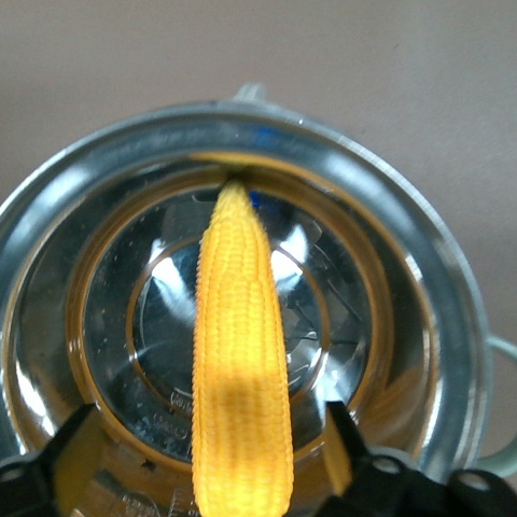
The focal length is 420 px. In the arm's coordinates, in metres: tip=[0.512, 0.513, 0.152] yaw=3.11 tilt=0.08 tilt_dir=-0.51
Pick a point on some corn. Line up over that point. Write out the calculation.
Corn: pixel (242, 460)
Spot straight below the gripper: (216, 406)
Gap right in the image ≈ 0.012 m
Gap up in the image ≈ -0.021 m
Image right, in the arm's axes = (cos(yaw), sin(yaw)) = (cos(3.11), sin(3.11)) = (-1.000, 0.032)
Image up, in the arm's axes = (-sin(yaw), cos(yaw)) = (-0.032, -1.000)
Move = gap right × image right + gap up × image up = 0.012 × (-1.000, 0.032) + (-0.021) × (-0.032, -1.000) = (-0.011, 0.021) m
Goal = tip + move = (0.512, 0.513) + (-0.011, 0.021) = (0.501, 0.534) m
Length of the move = √((-0.011)² + 0.021²) = 0.024 m
Lined up before moving (within 0.02 m)? 0.024 ≥ 0.02, so no
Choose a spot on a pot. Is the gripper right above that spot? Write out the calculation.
Pot: pixel (74, 311)
Spot straight below the gripper: (216, 406)
Gap right in the image ≈ -0.089 m
Gap up in the image ≈ 0.025 m
Image right, in the arm's axes = (cos(yaw), sin(yaw)) = (cos(3.11), sin(3.11)) = (-1.000, 0.032)
Image up, in the arm's axes = (-sin(yaw), cos(yaw)) = (-0.032, -1.000)
Move = gap right × image right + gap up × image up = -0.089 × (-1.000, 0.032) + 0.025 × (-0.032, -1.000) = (0.088, -0.028) m
Goal = tip + move = (0.512, 0.513) + (0.088, -0.028) = (0.600, 0.485) m
Length of the move = √(0.088² + (-0.028)²) = 0.092 m
Lined up (within 0.02 m)? 0.092 ≥ 0.02, so no
